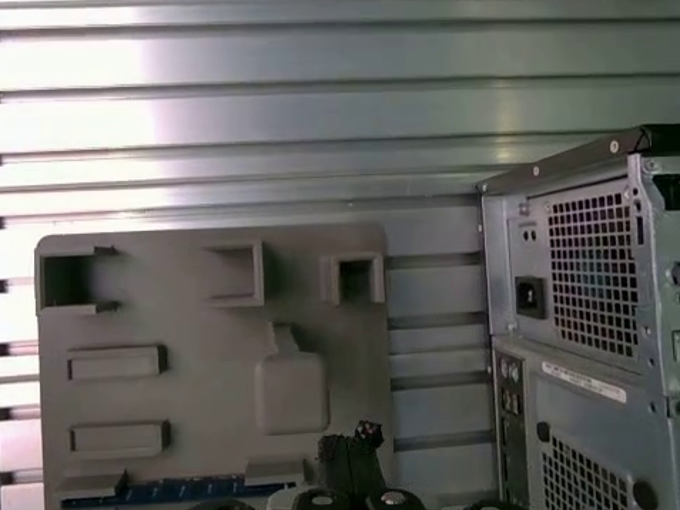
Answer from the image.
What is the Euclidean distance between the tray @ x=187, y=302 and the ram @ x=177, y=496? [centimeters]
Around 11.4 centimetres
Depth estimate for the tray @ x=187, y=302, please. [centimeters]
Around 35.0 centimetres
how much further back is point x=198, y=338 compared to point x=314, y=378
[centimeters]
Around 12.8 centimetres
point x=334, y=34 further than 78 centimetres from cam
No
